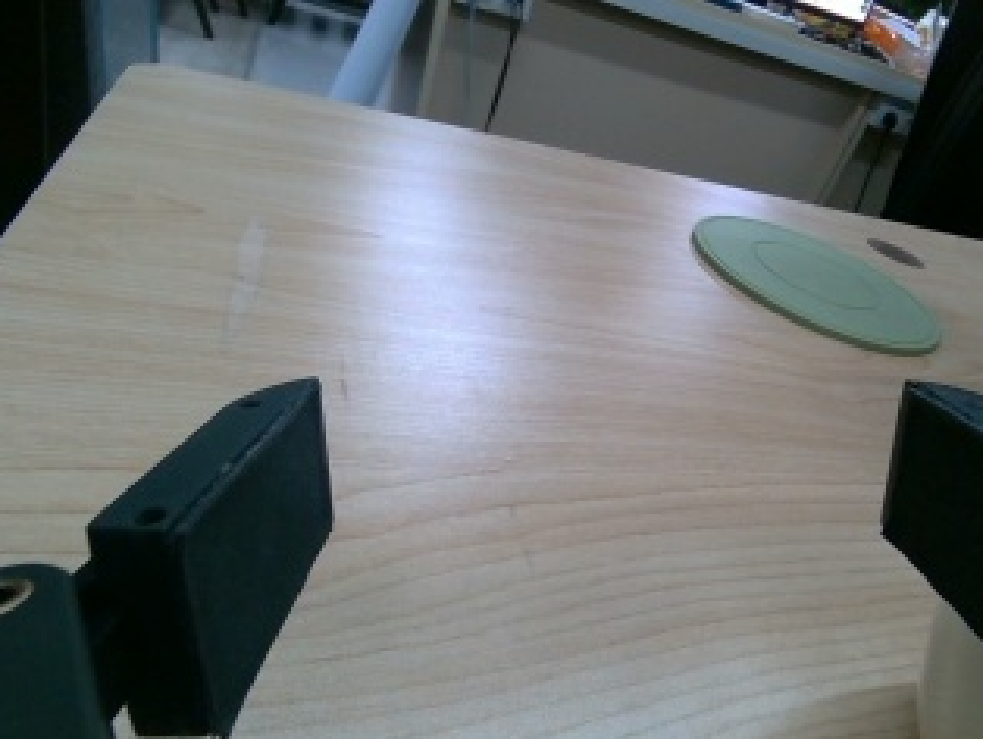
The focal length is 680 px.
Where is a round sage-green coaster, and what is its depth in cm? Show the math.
Position in the image: (793, 273)
Endpoints: (700, 226), (938, 345)
Span in pixels = √((938 − 700)² + (345 − 226)²) = 266 px
Physical span ≈ 15.4 cm
Depth = focal length × physical span / span in pixels = 680 × 15.4 / 266 = 39.4 cm
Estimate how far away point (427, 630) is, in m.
0.150
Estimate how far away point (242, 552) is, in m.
0.072
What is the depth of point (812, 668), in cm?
17.3
